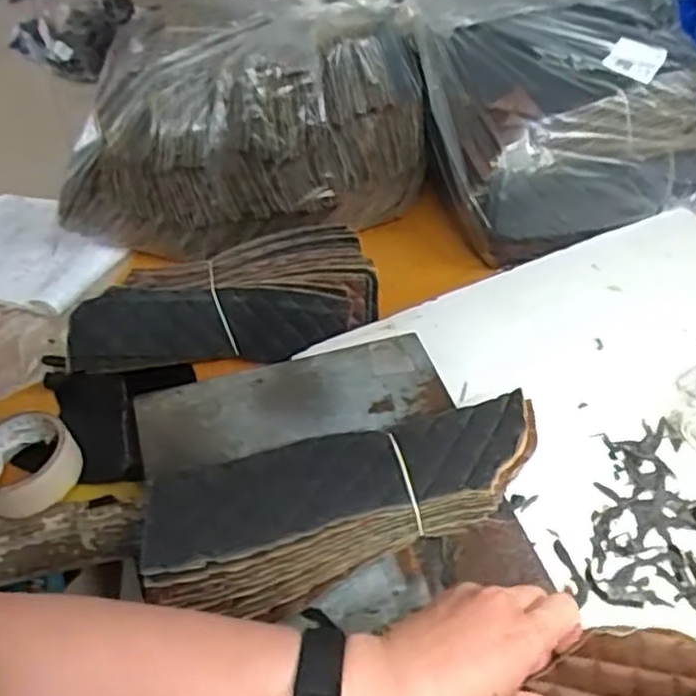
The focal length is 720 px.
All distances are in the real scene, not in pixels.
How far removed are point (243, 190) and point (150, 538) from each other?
15.91 inches

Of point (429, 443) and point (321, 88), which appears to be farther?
point (321, 88)

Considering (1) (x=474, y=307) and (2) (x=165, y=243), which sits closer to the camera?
(1) (x=474, y=307)

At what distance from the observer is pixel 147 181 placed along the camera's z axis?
75.3 centimetres

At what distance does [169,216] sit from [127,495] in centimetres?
30.9

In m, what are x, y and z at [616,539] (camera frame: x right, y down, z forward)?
(0.187, 0.133, 0.505)

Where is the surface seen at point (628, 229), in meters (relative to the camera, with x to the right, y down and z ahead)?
(0.284, -0.120, 0.726)

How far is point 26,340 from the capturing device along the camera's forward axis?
788 millimetres

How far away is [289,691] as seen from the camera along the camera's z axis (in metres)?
0.351

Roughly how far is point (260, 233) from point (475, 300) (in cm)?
26.5

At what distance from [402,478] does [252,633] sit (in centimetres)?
15.4

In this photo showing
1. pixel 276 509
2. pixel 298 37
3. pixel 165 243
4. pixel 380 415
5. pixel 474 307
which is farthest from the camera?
pixel 165 243

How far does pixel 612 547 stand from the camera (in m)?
0.503

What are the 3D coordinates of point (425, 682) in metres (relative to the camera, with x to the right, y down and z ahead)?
(0.037, 0.161, 0.353)

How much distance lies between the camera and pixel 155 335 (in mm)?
681

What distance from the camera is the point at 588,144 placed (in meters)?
0.707

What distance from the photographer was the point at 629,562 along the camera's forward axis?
0.494 m

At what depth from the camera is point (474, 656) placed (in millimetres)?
355

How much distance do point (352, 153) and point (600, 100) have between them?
9.98 inches

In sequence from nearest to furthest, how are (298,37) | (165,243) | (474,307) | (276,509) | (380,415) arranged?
(276,509) → (380,415) → (474,307) → (298,37) → (165,243)

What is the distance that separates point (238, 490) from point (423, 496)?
0.124 m

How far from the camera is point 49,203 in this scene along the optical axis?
3.114 feet
